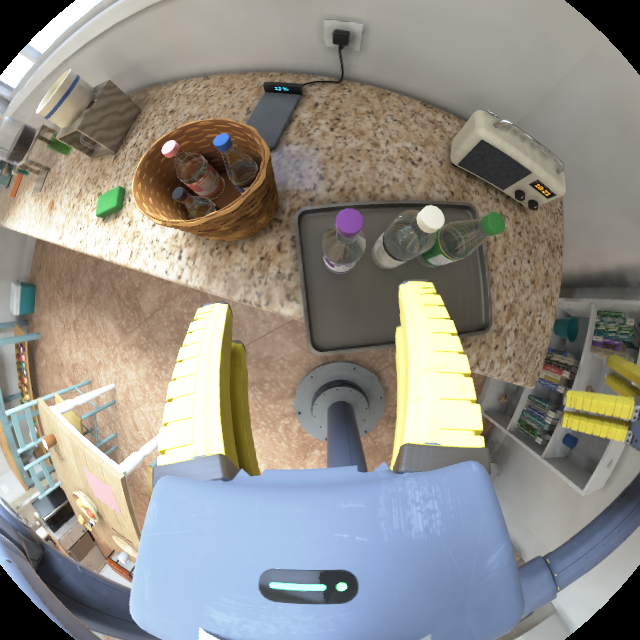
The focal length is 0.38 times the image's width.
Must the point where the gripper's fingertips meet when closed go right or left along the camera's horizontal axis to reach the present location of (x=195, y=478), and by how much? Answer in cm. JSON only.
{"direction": "left", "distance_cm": 3.1}

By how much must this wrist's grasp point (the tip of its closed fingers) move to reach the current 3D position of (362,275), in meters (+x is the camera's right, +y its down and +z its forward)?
(0.082, -0.086, 0.300)

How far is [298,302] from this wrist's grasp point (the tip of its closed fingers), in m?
0.31

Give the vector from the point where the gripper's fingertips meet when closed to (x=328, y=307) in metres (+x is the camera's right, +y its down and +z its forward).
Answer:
(0.018, -0.025, 0.307)

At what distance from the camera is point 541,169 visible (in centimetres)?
26.8

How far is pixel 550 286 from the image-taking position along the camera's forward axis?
0.43 metres

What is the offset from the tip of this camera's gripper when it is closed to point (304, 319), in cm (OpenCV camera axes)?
(-2.6, -0.3, 29.0)

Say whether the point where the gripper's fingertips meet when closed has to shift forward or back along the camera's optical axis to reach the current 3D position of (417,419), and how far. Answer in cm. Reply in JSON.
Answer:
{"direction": "back", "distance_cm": 8.5}

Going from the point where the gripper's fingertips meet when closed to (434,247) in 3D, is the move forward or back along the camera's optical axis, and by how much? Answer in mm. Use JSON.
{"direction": "forward", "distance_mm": 205}

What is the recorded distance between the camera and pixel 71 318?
1.45m

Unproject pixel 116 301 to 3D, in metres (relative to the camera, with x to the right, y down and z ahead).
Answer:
(-1.572, -0.143, 1.409)

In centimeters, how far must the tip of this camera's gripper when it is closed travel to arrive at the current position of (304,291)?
29.2

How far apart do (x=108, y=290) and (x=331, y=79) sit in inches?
79.55

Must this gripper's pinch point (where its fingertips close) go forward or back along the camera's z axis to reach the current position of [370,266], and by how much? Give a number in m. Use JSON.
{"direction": "forward", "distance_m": 0.298}

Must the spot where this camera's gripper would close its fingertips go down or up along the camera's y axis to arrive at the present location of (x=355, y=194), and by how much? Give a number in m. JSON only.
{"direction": "up", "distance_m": 0.252}

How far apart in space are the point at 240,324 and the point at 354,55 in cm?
136.6

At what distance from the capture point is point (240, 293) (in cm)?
45.9

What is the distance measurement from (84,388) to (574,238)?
11.912 feet

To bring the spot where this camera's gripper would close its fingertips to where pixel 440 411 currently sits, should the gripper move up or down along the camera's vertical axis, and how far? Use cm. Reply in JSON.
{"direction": "down", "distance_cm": 2.5}

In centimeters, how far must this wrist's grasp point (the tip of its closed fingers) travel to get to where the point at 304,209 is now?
34.5
